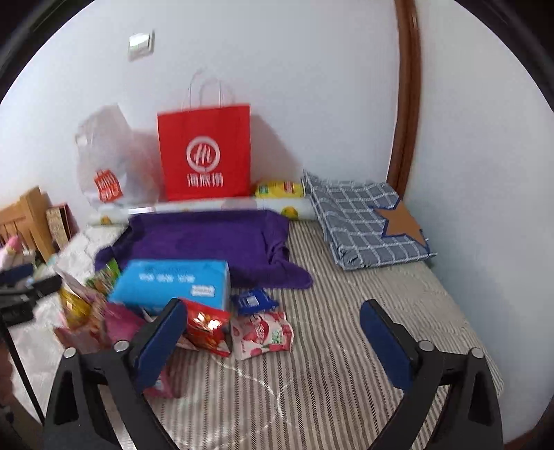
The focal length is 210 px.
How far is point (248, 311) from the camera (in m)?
0.261
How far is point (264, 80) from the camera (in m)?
0.452
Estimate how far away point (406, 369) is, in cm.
5.7
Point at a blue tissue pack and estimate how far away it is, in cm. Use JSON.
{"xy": [173, 281], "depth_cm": 23.5}
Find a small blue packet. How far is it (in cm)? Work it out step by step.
Position in the image: (252, 301)
Edge pixels: (234, 305), (271, 298)
Apparent size = √((271 - 234)² + (305 - 298)²) = 38 px
Real size ≈ 5.1 cm
Depth = focal length × real size / apparent size = 210 × 5.1 / 38 = 28.2 cm
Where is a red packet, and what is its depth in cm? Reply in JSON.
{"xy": [207, 323], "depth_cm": 19.3}
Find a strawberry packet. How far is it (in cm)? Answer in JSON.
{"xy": [263, 333], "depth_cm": 23.0}
